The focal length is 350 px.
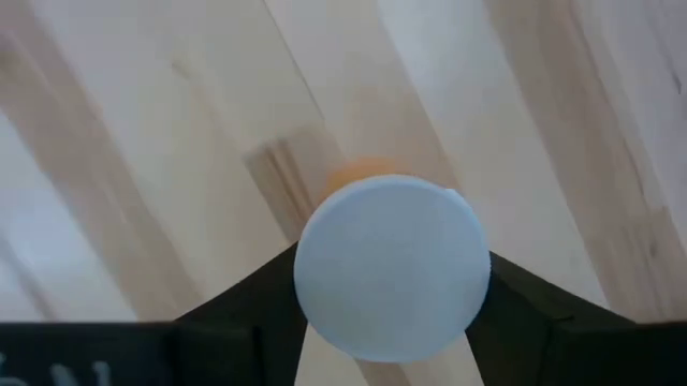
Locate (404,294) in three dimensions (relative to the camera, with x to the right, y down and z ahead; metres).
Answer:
(0.013, 0.023, 0.079)

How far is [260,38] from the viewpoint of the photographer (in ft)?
0.51

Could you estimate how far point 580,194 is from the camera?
16.9cm

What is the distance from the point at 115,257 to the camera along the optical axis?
0.17 metres

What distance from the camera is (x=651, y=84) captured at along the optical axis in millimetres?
161

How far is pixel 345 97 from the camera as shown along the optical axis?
6.30 inches

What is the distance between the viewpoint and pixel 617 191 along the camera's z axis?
169 mm

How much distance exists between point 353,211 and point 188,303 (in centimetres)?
14.0

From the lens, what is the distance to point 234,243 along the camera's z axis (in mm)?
171

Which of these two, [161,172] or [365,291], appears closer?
[365,291]

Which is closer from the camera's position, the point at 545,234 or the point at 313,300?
the point at 313,300

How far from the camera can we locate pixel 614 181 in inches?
6.62

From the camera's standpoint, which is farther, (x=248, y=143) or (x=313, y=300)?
(x=248, y=143)

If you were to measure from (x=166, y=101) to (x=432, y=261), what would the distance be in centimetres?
14.3

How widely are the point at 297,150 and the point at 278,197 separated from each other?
0.03m

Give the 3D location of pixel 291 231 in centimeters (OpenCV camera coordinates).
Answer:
(-2.8, 1.8, 17.0)

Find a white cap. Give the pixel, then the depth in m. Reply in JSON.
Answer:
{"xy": [392, 269], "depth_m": 0.078}

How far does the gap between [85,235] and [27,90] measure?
0.07 metres
